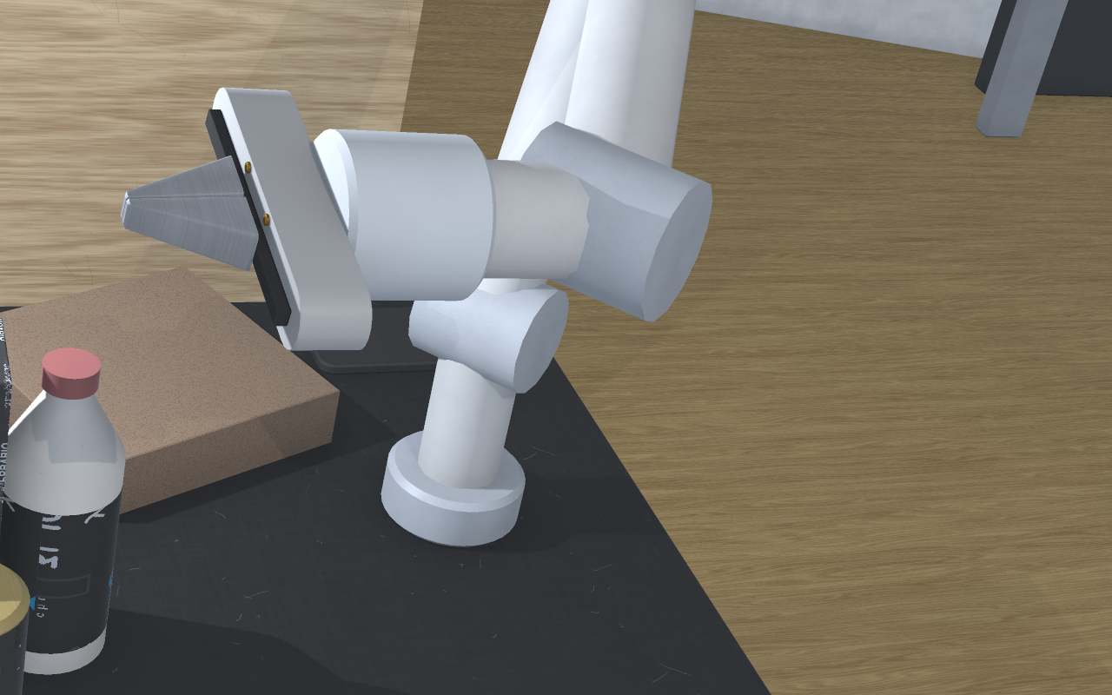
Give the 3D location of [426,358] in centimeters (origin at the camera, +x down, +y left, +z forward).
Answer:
(0.8, 9.4, 149.9)

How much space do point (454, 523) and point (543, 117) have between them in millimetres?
268

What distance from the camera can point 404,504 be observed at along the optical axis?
51.92 inches

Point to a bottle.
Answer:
(63, 512)

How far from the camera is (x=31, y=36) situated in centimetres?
171.0

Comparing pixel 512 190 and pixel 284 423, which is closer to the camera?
pixel 512 190

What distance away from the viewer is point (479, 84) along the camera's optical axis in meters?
3.438

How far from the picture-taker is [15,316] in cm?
137.2

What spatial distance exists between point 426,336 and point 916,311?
188.7cm

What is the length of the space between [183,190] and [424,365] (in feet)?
2.121

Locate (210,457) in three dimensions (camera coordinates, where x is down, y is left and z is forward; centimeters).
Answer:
(7.0, 22.0, 131.7)

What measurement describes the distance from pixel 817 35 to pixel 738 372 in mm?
1335

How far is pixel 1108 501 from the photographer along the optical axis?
8.882ft

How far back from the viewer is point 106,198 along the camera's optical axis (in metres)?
1.817

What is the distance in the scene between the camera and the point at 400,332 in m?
1.522

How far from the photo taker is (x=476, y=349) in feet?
4.125

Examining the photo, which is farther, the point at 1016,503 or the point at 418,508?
the point at 1016,503

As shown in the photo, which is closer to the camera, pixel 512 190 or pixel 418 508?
pixel 512 190
